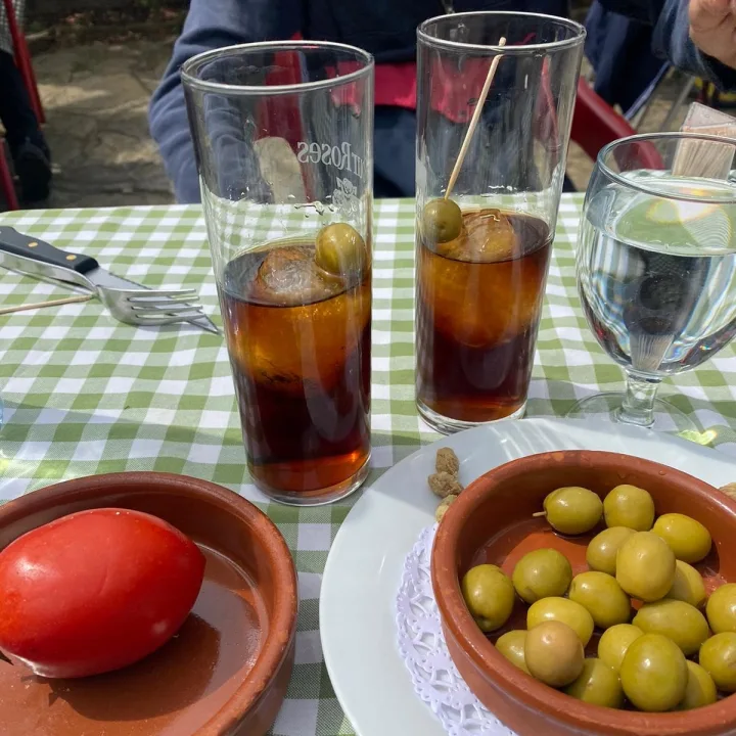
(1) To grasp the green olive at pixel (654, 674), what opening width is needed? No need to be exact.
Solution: About 2 cm
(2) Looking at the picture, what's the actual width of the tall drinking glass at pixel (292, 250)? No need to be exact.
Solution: About 5 cm
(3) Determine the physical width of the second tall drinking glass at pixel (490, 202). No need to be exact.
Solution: About 5 cm
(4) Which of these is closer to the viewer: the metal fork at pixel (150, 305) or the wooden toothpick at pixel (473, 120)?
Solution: The wooden toothpick
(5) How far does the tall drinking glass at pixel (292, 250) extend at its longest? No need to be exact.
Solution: About 15 cm
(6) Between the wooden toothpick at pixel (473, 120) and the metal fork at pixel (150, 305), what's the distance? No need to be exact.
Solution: About 19 cm
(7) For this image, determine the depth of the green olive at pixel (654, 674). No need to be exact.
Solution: About 31 cm
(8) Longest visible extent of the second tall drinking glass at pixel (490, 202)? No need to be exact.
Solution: About 16 cm
